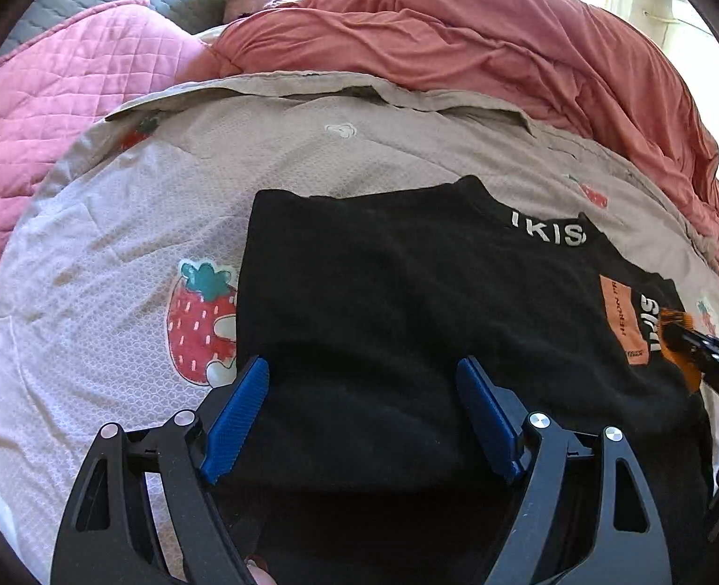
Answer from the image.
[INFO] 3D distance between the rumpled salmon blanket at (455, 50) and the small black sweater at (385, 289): 44 cm
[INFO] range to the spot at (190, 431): 6 cm
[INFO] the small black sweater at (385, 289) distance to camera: 13 cm
